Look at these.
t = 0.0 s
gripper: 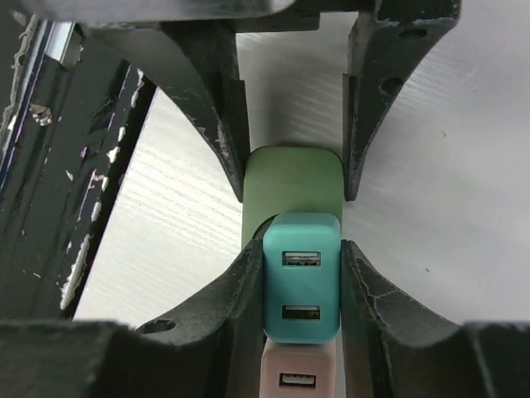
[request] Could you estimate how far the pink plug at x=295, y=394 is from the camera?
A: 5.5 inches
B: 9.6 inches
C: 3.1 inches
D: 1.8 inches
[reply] A: 5.5 inches
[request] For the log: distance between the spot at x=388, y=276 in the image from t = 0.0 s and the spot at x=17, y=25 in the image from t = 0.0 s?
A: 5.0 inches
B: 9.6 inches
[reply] B: 9.6 inches
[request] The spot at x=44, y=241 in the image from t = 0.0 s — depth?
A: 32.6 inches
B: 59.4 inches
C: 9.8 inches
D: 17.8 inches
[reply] C: 9.8 inches
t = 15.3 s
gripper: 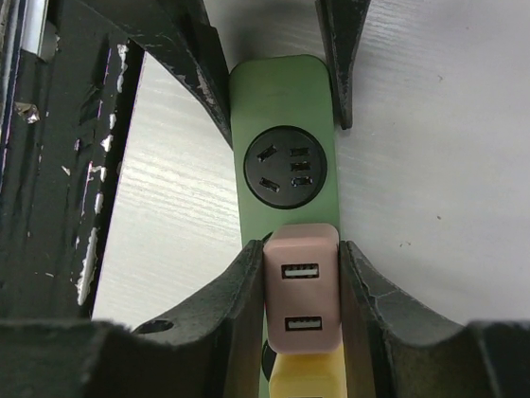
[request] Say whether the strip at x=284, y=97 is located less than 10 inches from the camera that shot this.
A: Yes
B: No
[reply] A: Yes
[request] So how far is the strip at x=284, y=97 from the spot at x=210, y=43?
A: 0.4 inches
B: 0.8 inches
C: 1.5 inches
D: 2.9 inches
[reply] C: 1.5 inches
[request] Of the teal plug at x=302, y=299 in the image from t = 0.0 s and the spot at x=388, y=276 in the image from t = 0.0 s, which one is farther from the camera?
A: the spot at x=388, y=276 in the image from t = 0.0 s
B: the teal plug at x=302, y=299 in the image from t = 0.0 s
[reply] A: the spot at x=388, y=276 in the image from t = 0.0 s
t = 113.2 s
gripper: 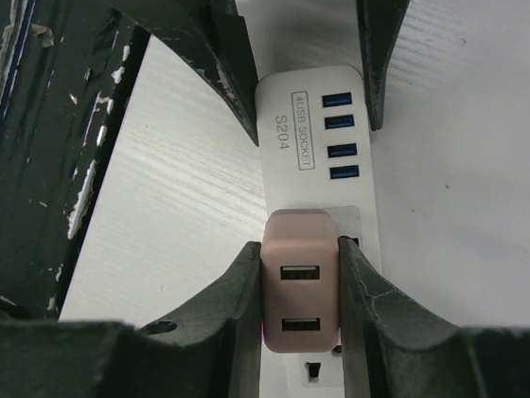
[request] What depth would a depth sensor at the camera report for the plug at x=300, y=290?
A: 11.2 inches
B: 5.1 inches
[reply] B: 5.1 inches
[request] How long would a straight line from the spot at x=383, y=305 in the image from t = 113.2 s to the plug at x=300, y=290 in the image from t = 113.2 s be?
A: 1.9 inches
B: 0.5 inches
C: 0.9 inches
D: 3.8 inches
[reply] A: 1.9 inches
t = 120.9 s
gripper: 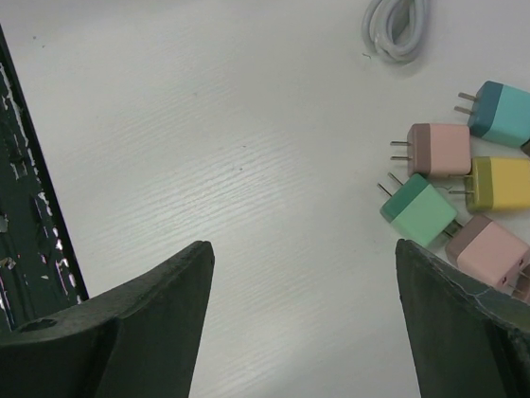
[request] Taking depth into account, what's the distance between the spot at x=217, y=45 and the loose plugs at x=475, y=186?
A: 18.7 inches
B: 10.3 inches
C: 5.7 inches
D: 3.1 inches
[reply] B: 10.3 inches
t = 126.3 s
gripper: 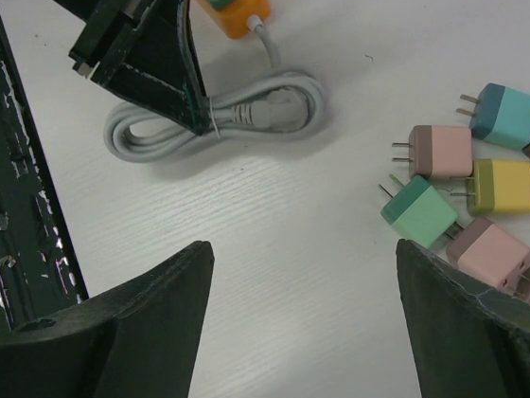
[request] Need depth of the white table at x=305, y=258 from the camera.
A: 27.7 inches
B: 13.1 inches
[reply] B: 13.1 inches
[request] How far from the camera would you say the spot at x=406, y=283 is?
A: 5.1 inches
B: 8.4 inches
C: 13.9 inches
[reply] A: 5.1 inches
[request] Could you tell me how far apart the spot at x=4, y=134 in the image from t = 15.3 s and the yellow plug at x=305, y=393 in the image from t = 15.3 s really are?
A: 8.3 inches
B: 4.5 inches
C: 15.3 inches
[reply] A: 8.3 inches
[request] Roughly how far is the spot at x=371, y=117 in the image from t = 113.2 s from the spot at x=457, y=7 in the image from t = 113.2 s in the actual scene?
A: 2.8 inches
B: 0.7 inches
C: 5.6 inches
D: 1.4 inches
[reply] A: 2.8 inches
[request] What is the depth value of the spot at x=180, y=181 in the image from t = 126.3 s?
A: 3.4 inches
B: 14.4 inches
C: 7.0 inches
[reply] B: 14.4 inches
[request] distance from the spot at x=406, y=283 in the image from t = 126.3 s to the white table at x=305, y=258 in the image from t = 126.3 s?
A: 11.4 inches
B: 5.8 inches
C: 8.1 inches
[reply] C: 8.1 inches
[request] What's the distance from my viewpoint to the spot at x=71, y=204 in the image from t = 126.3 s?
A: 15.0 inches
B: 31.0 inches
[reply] A: 15.0 inches
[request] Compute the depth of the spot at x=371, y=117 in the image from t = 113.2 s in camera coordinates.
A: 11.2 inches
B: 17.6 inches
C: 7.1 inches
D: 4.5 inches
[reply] C: 7.1 inches
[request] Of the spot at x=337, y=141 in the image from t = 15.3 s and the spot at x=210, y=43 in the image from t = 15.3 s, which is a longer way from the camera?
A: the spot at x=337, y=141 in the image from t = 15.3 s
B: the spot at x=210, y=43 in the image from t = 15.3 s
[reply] A: the spot at x=337, y=141 in the image from t = 15.3 s
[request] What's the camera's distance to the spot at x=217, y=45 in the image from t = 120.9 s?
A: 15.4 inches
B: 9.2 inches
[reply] A: 15.4 inches
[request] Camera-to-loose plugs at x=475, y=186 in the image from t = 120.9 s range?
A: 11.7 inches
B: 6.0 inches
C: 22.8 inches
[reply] A: 11.7 inches
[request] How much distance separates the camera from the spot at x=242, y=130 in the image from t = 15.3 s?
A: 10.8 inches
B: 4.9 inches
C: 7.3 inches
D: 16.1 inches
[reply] C: 7.3 inches
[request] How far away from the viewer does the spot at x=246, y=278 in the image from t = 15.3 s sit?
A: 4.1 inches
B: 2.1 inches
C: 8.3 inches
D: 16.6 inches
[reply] A: 4.1 inches
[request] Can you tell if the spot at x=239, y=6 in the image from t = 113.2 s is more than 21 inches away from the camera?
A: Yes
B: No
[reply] B: No
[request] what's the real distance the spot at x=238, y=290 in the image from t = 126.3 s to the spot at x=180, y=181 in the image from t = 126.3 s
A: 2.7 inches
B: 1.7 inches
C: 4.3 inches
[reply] C: 4.3 inches
